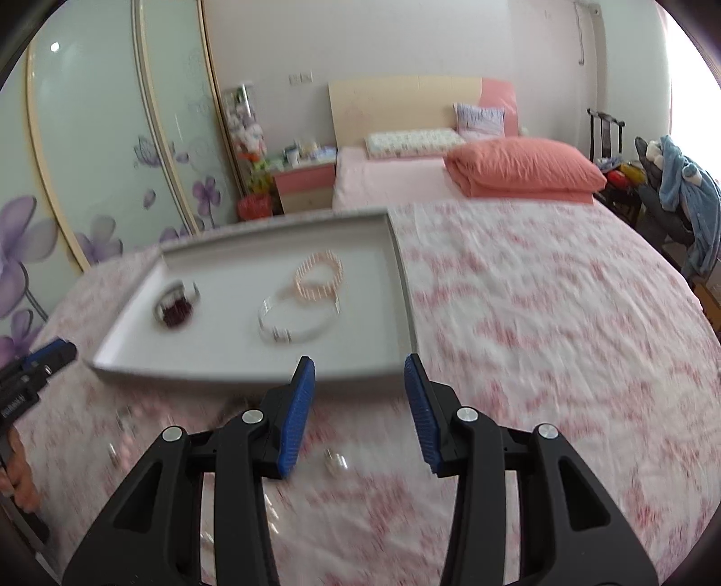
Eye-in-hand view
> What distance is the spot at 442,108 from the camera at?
It's roughly 169.0 cm from the lens.
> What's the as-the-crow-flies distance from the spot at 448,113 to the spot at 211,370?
I get 221.7 cm.
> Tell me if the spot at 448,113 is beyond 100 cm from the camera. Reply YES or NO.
YES.
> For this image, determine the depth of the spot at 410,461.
The depth is 13.7 cm.
